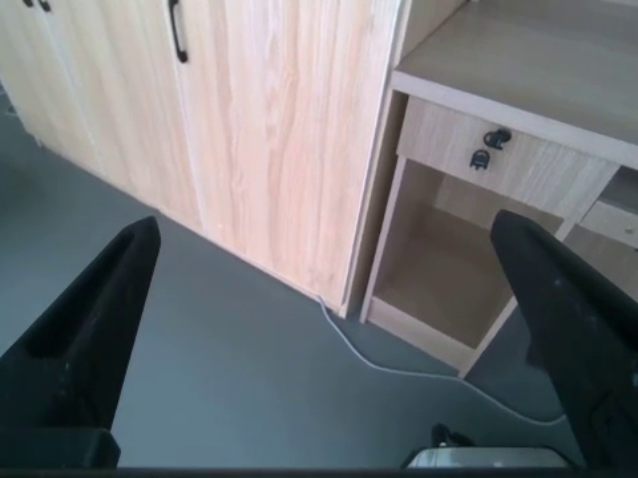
1. Along the viewing direction, how far away is point <80, 109>?
(a) 31.9 cm
(b) 58.1 cm
(c) 105.7 cm
(d) 192.5 cm
(c)
2. Along the viewing direction, how far away is point <176, 137>?
(a) 94.1 cm
(b) 223.4 cm
(c) 145.0 cm
(a)
3. Along the viewing direction, how far away is point <53, 102>?
(a) 110.4 cm
(b) 185.2 cm
(a)
4. Along the viewing direction, how far away is point <620, 97>?
(a) 61.1 cm
(b) 36.6 cm
(c) 13.1 cm
(d) 21.9 cm
(a)
5. Along the viewing direction, how far away is point <285, 33>?
(a) 65.8 cm
(b) 37.8 cm
(a)
6. Along the viewing direction, how far away is point <263, 77>?
(a) 106.8 cm
(b) 72.7 cm
(c) 49.5 cm
(b)
7. How far is point <275, 337> from me, looking through this camera?
(a) 340.7 cm
(b) 107.9 cm
(c) 191.7 cm
(d) 605.5 cm
(b)
8. Using depth, how far is point <176, 137> from point <285, 33>?
(a) 162.2 cm
(b) 39.7 cm
(c) 327.9 cm
(d) 80.2 cm
(b)
